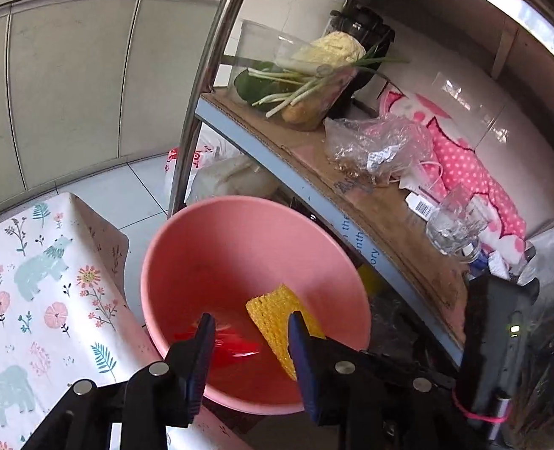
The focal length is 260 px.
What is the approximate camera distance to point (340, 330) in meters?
0.275

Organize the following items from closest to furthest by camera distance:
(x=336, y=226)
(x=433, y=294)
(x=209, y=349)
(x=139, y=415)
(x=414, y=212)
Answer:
(x=139, y=415), (x=209, y=349), (x=433, y=294), (x=336, y=226), (x=414, y=212)

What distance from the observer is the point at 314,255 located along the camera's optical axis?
307 millimetres

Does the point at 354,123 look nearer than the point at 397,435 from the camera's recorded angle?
No

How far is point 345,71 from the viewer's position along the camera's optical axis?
14.60 inches

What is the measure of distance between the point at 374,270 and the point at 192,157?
43.5 centimetres

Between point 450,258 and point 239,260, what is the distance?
331 millimetres

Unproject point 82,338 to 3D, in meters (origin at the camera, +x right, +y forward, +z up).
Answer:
(-0.136, 0.132, -0.076)

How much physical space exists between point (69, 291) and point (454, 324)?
422mm

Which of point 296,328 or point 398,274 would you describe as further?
point 398,274

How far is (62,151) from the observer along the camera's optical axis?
647 mm

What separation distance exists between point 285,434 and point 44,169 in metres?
1.115

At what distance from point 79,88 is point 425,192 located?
954 mm

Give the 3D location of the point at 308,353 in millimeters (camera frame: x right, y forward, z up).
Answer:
(12, 85, -46)

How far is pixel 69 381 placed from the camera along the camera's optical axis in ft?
0.362

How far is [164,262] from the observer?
0.216 m

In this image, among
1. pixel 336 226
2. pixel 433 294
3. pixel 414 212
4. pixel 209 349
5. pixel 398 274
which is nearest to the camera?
pixel 209 349

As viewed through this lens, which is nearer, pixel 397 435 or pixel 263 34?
pixel 397 435

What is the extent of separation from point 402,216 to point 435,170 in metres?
0.183

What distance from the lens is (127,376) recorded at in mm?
129

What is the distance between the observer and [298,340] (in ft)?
0.319

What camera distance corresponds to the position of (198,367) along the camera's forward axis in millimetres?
75

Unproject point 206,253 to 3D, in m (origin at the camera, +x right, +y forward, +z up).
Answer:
(-0.079, 0.284, -0.032)
